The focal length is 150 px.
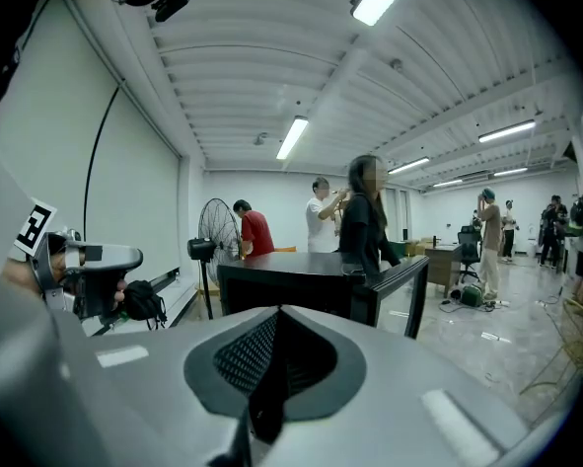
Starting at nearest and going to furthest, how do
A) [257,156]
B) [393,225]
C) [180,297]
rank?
[180,297], [257,156], [393,225]

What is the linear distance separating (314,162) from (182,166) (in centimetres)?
331.0

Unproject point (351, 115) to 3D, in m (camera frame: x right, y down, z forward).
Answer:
(1.061, -2.025, 2.101)

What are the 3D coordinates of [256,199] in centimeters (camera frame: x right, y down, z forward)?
(-90.7, -89.1, 382.2)

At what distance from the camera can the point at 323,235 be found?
75.19 inches

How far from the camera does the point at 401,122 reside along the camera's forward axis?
6.960 ft

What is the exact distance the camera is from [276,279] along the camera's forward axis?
0.367 meters

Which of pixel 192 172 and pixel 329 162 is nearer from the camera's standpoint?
pixel 192 172

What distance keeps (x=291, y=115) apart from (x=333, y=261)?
8.635 feet

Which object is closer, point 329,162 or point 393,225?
point 329,162

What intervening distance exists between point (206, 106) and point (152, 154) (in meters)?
1.063

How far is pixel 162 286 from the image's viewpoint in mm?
1843

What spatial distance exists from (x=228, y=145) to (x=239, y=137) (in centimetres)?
39.3

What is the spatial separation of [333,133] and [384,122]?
1.006m

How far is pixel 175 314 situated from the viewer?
1586 millimetres

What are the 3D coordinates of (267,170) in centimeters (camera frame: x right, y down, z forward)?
(-62.3, -170.3, 380.6)

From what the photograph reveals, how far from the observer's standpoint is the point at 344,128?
2.515 meters

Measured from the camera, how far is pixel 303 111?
6.651 ft

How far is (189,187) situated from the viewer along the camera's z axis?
2476 mm

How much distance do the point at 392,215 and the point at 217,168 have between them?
244.38 inches

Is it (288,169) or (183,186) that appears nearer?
(183,186)

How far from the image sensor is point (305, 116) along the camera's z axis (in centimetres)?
215.0

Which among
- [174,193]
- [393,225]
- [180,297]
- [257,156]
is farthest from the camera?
[393,225]
